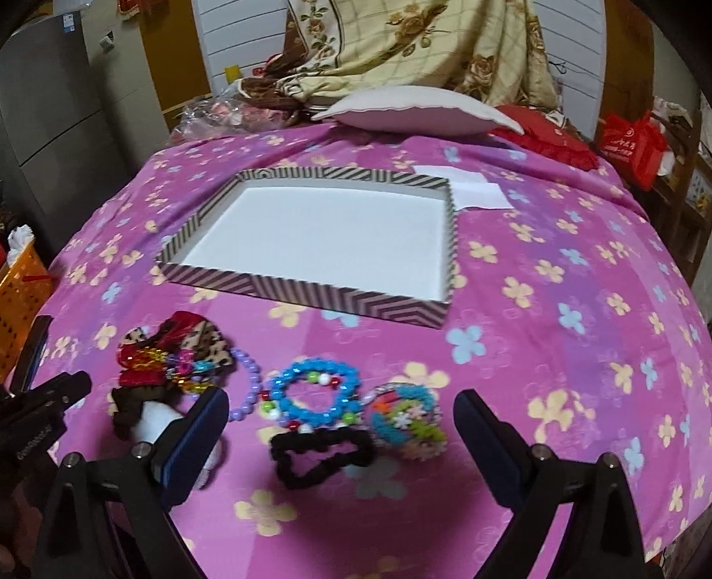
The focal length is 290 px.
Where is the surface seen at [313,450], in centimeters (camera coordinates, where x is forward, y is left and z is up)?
(17.5, 2.9, -11.2)

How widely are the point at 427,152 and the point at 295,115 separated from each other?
56.2cm

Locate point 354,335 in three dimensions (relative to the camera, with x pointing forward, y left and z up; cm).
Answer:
(24.5, 0.1, -4.0)

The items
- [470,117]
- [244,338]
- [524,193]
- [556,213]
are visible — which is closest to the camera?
[244,338]

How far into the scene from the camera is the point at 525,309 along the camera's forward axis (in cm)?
25.4

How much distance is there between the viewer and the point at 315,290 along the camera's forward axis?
0.24 meters

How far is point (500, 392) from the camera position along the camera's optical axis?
0.20 metres

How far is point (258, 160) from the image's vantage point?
1.608 feet

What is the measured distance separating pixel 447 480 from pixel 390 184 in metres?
0.36

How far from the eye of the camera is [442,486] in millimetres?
156

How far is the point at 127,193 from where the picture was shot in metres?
0.55

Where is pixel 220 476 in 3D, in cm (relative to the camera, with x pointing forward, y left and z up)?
(16.2, 10.1, -13.9)

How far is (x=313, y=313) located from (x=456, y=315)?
13.3 cm

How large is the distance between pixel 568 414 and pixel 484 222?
0.26 meters

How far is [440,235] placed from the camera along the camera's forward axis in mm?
330

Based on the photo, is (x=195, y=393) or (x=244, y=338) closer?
(x=195, y=393)

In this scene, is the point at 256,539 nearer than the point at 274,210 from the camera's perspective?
Yes

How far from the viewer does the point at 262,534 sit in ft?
0.44

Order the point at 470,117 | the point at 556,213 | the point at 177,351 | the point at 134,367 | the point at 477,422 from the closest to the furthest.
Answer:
1. the point at 477,422
2. the point at 134,367
3. the point at 177,351
4. the point at 556,213
5. the point at 470,117

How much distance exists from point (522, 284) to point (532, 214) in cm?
17.4

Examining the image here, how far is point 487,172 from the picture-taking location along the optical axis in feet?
1.53

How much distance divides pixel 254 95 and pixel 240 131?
156 mm
